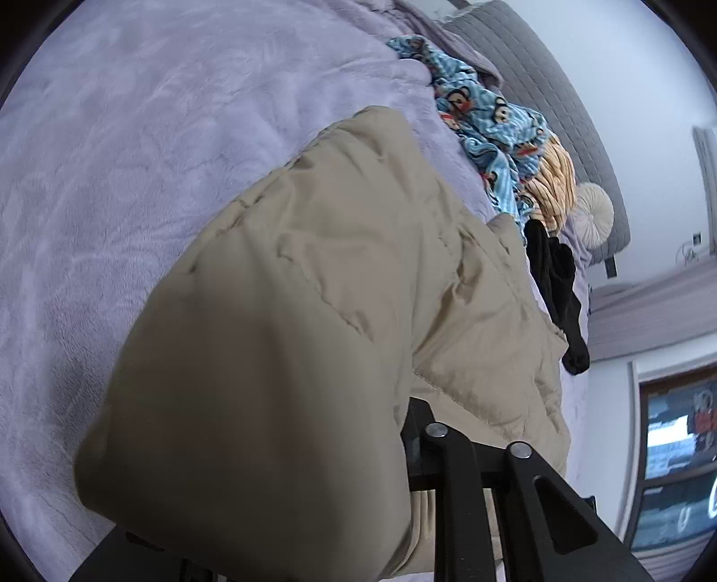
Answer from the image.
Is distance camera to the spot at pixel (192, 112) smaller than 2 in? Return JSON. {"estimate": false}
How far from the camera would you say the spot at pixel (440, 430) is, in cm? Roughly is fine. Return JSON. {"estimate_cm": 7}
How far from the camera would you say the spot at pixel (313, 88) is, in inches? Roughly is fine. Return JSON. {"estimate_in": 8}
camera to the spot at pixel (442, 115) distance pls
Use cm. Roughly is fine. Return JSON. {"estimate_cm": 41}
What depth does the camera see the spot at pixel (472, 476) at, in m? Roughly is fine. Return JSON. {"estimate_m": 0.05}
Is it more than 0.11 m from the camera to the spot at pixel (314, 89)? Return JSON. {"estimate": true}
